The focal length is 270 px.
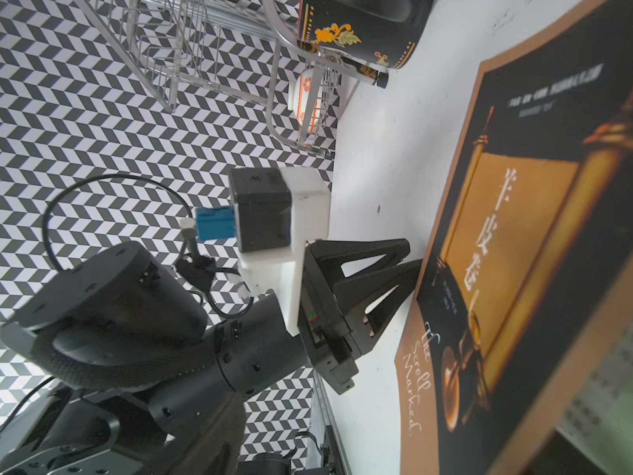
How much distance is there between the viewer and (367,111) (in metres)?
0.387

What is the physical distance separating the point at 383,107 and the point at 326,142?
0.348m

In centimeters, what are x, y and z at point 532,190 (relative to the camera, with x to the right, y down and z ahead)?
(8.5, -1.7, 9.8)

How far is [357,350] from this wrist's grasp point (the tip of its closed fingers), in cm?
8.9

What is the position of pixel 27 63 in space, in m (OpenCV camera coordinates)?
(-0.536, -0.302, 0.557)

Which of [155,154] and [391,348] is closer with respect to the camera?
[391,348]

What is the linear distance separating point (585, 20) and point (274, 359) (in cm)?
20.9

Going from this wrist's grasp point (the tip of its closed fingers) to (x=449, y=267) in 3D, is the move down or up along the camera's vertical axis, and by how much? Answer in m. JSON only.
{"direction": "up", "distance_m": 0.036}

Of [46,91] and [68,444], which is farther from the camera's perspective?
[46,91]

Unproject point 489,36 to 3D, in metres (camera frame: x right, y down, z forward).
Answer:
(0.103, -0.112, 0.153)

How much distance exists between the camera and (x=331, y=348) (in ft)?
0.525

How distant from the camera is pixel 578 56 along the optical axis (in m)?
0.087

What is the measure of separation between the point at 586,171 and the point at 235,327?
18.6cm

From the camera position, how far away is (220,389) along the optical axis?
0.173 meters

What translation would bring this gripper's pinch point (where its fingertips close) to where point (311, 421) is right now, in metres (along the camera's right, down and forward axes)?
(-0.018, 0.343, 0.511)

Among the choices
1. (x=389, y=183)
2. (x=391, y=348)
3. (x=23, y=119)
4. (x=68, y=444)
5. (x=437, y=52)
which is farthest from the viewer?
(x=23, y=119)

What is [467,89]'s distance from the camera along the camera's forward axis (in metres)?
0.167

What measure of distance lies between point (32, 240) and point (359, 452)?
2.353 feet

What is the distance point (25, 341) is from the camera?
0.417 feet

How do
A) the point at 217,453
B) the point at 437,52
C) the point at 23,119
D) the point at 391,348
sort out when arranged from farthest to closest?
the point at 23,119 → the point at 391,348 → the point at 437,52 → the point at 217,453

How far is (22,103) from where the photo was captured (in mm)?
561

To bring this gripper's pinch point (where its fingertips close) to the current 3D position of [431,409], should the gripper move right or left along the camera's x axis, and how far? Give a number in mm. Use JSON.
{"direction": "right", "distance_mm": 62}

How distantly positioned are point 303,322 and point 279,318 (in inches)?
0.85

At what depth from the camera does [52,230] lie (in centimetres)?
58.4

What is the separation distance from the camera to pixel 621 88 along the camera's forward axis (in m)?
0.068

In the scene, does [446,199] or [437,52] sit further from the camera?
[437,52]

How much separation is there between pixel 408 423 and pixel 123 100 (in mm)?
735
